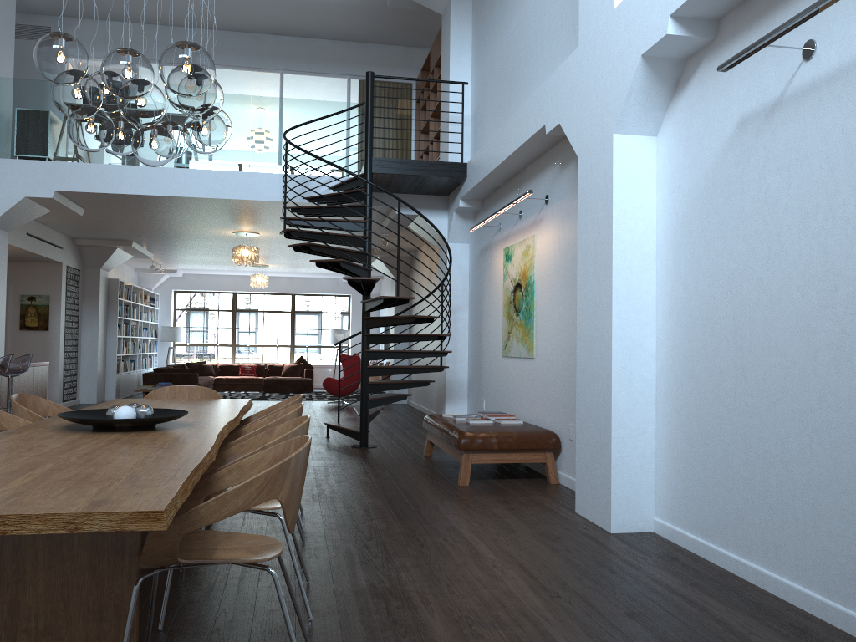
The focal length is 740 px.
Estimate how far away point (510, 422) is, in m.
6.98
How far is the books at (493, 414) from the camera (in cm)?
763.8
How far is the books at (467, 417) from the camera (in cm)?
722.1
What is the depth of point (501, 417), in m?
7.30
